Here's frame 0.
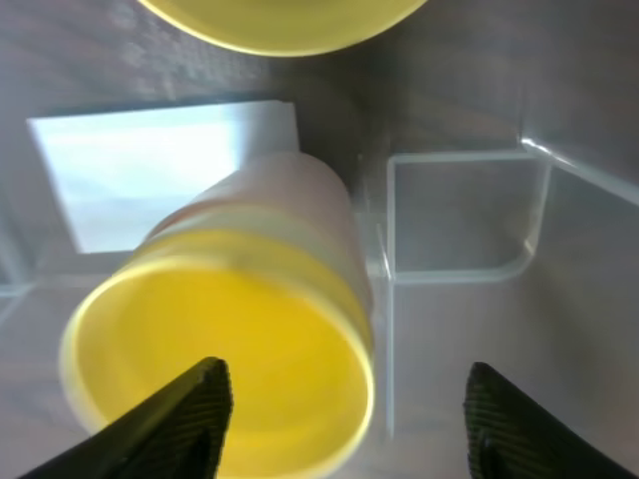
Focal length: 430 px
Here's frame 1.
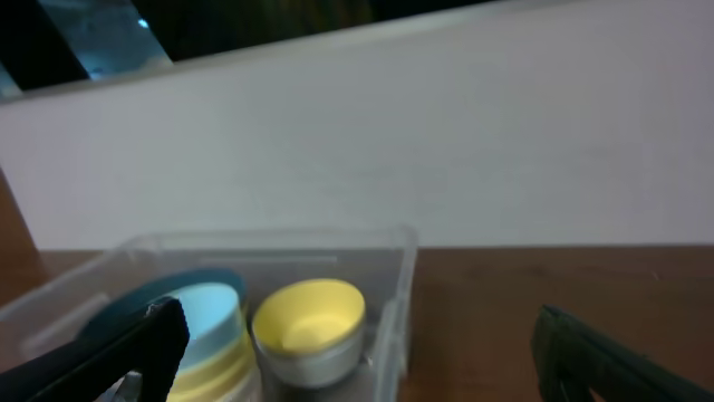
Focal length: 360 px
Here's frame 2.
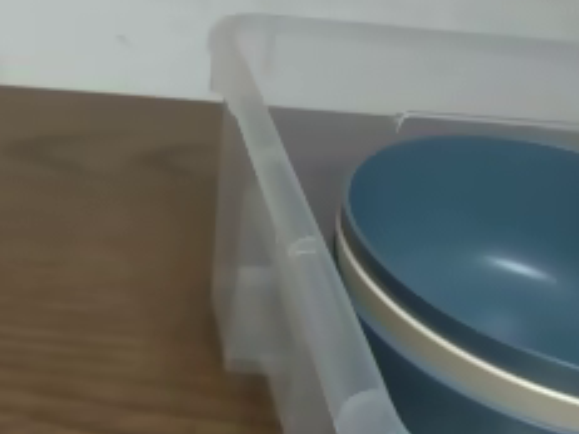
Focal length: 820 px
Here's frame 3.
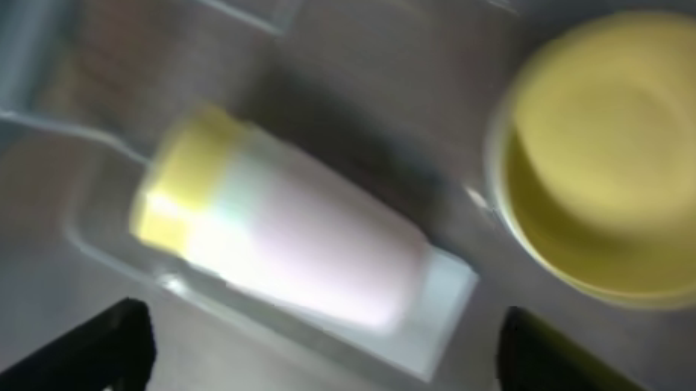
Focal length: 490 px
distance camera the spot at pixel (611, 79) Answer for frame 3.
25 cm
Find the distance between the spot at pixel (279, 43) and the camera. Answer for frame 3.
29 cm
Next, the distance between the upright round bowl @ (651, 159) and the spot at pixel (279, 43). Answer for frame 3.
21 cm
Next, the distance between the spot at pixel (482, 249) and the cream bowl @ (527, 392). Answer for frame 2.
12 cm
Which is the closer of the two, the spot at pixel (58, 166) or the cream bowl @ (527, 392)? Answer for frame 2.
the cream bowl @ (527, 392)
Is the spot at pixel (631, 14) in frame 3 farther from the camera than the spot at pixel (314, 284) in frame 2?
yes
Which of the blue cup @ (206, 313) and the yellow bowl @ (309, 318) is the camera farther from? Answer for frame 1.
the yellow bowl
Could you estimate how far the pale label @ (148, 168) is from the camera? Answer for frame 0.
22 cm
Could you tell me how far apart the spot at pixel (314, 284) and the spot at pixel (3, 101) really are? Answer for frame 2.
43 cm
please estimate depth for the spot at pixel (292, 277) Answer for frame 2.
20 cm
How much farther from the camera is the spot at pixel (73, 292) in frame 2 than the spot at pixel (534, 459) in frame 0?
32 cm
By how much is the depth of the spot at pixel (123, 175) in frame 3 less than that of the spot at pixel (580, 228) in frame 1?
25 cm
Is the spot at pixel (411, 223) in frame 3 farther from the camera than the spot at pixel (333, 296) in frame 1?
no
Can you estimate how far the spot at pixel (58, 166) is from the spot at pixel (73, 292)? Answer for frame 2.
13 cm
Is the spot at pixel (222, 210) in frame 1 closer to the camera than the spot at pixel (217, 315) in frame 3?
no
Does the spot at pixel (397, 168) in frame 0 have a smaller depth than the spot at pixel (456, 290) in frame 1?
yes
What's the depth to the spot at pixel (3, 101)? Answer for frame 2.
56 cm
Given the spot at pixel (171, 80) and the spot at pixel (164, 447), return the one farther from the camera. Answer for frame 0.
the spot at pixel (171, 80)
